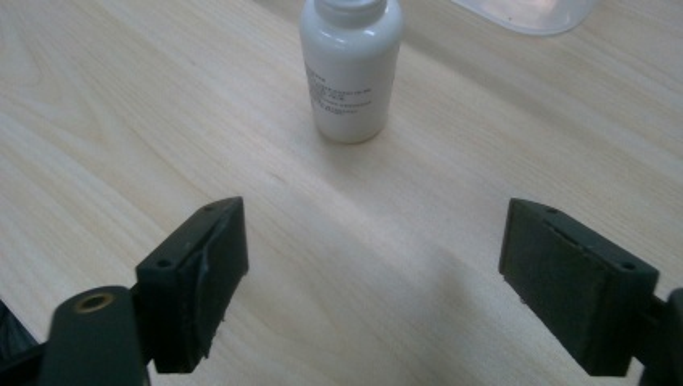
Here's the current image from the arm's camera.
From the viewpoint of this photo, the white bottle located at (350, 68) is 4.0in away.
Pixel (405, 28) appears at a camera distance of 6.4in.
The depth of pixel (124, 161) is 5.6in.
The photo places pixel (89, 317) at a depth of 2.2in.
The white bottle located at (350, 68) lies at a distance from pixel (160, 283) of about 2.9in.
